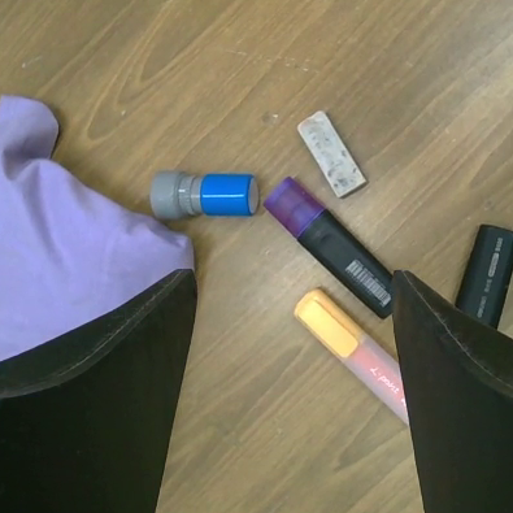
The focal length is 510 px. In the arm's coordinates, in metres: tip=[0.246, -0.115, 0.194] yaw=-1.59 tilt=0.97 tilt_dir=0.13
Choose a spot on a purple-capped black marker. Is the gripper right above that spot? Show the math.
Purple-capped black marker: at (317, 230)
Spot straight below the gripper: (361, 268)
Offset right in the image ≈ -0.026 m
Offset up in the image ≈ 0.023 m
Image right, in the arm's axes = (cos(yaw), sin(yaw)) = (cos(-1.59), sin(-1.59)) = (-0.019, -1.000)
Image up, in the arm's axes = (-sin(yaw), cos(yaw)) = (1.000, -0.019)
Move = offset right * image right + offset up * image up = -0.026 * (-0.019, -1.000) + 0.023 * (1.000, -0.019) = (0.023, 0.026) m
New position = tip + move = (0.246, -0.115) + (0.023, 0.026) = (0.269, -0.089) m
Distance to move = sqrt(0.023^2 + 0.026^2) = 0.035 m
Lined up (within 0.02 m)? 0.035 >= 0.02, so no
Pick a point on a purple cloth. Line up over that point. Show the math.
Purple cloth: at (46, 255)
Spot straight below the gripper: (361, 268)
Offset right in the image ≈ -0.197 m
Offset up in the image ≈ 0.009 m
Image right, in the arm's axes = (cos(yaw), sin(yaw)) = (cos(-1.59), sin(-1.59)) = (-0.019, -1.000)
Image up, in the arm's axes = (-sin(yaw), cos(yaw)) = (1.000, -0.019)
Move = offset right * image right + offset up * image up = -0.197 * (-0.019, -1.000) + 0.009 * (1.000, -0.019) = (0.013, 0.197) m
New position = tip + move = (0.246, -0.115) + (0.013, 0.197) = (0.259, 0.082) m
Distance to move = sqrt(0.013^2 + 0.197^2) = 0.197 m
Lined up already (within 0.02 m)? 0.197 >= 0.02, so no
